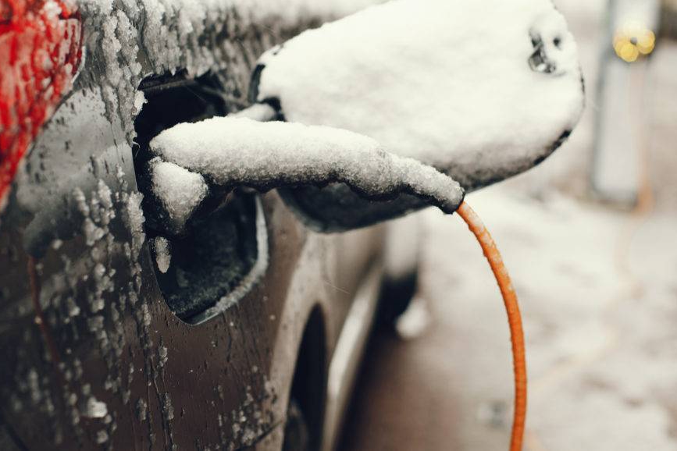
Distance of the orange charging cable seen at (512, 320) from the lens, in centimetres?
Around 85.0 cm
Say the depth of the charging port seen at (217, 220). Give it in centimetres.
Around 82.0 cm
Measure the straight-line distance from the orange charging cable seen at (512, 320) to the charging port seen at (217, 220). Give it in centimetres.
Around 22.9 cm
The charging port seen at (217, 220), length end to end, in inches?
Around 6.4 in
